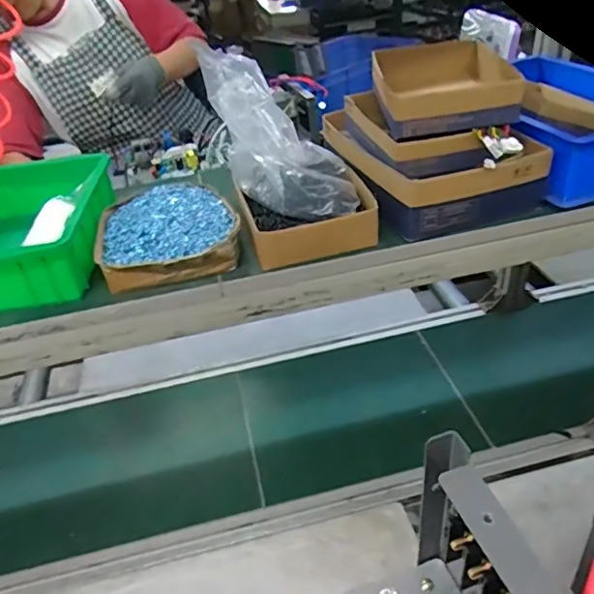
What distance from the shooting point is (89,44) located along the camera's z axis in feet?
4.068

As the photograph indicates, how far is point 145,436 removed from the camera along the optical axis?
38.14 inches

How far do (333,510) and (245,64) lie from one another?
0.609m

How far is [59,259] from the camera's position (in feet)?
1.727

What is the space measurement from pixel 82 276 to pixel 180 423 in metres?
0.484

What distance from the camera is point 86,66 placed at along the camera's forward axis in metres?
1.255

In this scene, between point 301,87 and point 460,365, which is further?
point 301,87

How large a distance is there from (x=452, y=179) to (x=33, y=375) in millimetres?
949

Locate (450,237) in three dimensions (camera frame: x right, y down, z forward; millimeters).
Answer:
(168, -65, 600)

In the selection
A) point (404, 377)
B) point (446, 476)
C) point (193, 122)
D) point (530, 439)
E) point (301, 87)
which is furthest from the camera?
point (193, 122)

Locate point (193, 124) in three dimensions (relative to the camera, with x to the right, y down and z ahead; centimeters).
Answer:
(-26.5, -44.5, 141.5)

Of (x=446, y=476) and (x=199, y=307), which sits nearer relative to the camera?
(x=446, y=476)

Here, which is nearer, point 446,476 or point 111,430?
point 446,476

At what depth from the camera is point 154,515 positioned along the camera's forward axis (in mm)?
833

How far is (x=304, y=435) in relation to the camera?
91.6 cm

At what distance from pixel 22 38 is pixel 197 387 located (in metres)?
0.849

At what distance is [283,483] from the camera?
871 millimetres

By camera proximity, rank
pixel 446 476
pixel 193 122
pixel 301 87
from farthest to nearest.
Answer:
pixel 193 122, pixel 301 87, pixel 446 476

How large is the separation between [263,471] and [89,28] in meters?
1.038

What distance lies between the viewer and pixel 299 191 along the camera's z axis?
0.586 metres

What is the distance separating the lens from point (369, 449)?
89.4cm

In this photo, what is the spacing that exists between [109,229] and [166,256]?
94 millimetres

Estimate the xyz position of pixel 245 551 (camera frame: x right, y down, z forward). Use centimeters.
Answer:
(-7.2, 35.5, 76.5)
